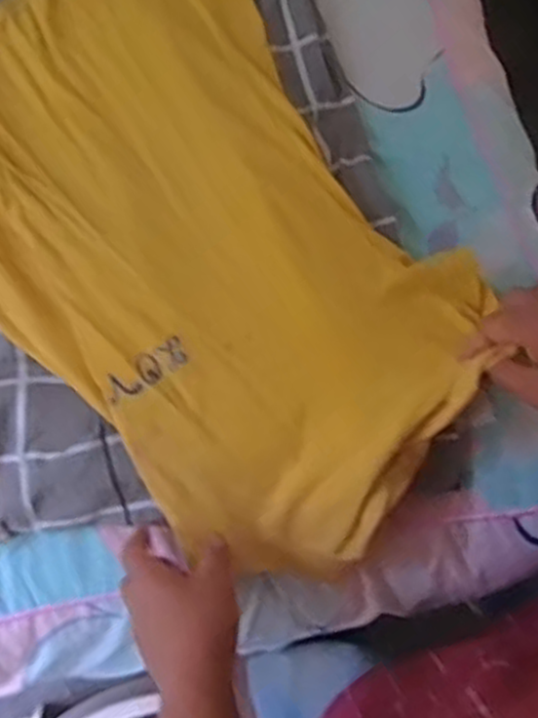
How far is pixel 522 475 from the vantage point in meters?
0.627

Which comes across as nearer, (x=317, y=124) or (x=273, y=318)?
(x=273, y=318)

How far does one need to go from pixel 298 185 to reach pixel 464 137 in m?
0.162

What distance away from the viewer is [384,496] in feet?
1.884

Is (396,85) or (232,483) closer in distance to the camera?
(232,483)

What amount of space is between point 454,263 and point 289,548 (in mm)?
246

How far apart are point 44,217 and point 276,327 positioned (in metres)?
0.203

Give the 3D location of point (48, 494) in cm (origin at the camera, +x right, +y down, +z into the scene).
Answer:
(-16.8, 10.1, 59.1)

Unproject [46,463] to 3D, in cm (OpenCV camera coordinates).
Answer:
(-16.8, 7.8, 58.5)

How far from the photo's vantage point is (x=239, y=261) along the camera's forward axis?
1.950 feet

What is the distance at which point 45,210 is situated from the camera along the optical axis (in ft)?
1.976

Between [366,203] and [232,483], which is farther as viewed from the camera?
[366,203]

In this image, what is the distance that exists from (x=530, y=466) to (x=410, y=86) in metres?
0.333

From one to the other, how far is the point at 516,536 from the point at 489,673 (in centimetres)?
34.9

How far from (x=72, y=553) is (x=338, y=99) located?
0.434m

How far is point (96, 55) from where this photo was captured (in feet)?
2.070

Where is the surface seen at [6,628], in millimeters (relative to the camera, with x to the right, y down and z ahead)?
(-211, 214, 630)

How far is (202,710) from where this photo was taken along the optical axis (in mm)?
446

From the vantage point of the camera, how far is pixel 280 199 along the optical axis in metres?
0.600

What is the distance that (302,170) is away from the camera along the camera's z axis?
0.610m

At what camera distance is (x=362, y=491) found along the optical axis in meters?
0.581
